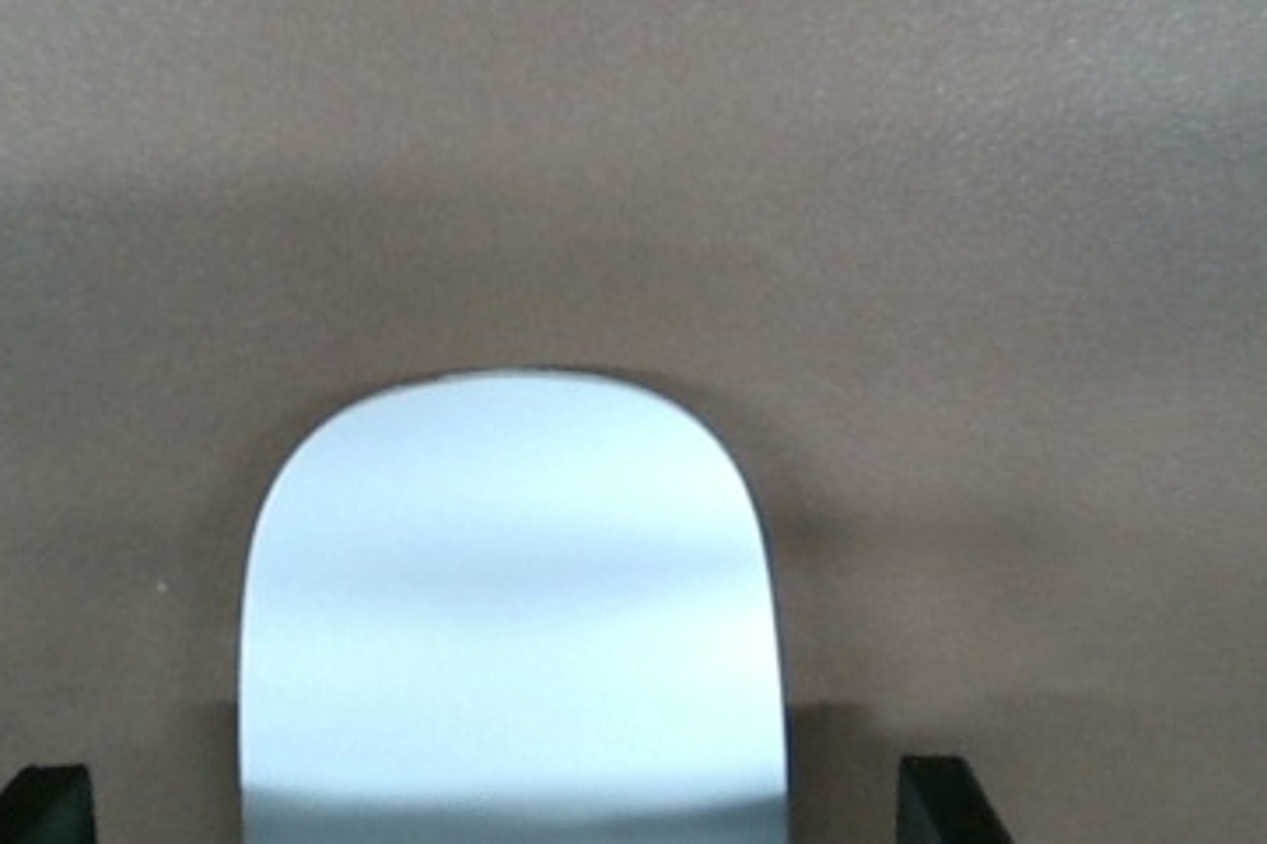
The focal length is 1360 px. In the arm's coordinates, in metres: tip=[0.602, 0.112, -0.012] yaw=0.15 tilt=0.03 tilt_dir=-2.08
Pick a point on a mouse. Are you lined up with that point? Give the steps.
Mouse: at (509, 716)
Spot straight below the gripper: (503, 787)
Offset right in the picture ≈ 0.002 m
Offset up in the picture ≈ 0.014 m
Picture right, in the arm's axes = (cos(yaw), sin(yaw)) = (cos(0.15), sin(0.15)) = (0.989, 0.149)
Picture up, in the arm's axes = (-sin(yaw), cos(yaw)) = (-0.149, 0.989)
Move = offset right × picture right + offset up × picture up = 0.002 × (0.989, 0.149) + 0.014 × (-0.149, 0.989) = (0.000, 0.014) m
Goal = tip + move = (0.602, 0.112) + (0.000, 0.014) = (0.602, 0.126) m
Length of the move = √(0.000² + 0.014²) = 0.014 m
Lined up (within 0.02 m)? 0.014 < 0.02, so yes
